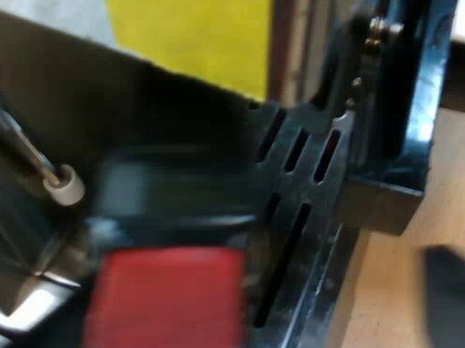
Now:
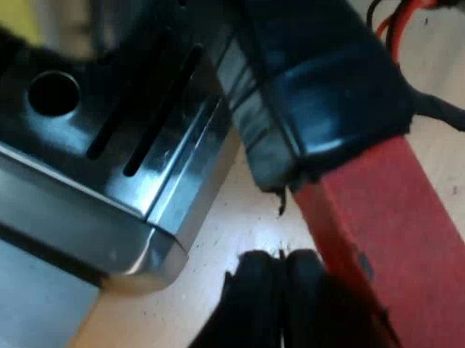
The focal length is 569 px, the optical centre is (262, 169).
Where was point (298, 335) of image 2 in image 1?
on the gripper
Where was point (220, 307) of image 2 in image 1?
on the gripper
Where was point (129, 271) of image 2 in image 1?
out of view
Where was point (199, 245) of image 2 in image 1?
out of view
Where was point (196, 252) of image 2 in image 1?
out of view
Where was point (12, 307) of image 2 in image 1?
out of view
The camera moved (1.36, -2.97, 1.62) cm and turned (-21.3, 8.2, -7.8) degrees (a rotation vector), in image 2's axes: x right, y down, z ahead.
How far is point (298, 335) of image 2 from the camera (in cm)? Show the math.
Same point in image 1: it moves with the camera, so can't triangulate
Estimated depth ≈ 8.7 cm
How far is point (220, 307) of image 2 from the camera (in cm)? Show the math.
Same point in image 1: it moves with the camera, so can't triangulate
Estimated depth ≈ 9.2 cm
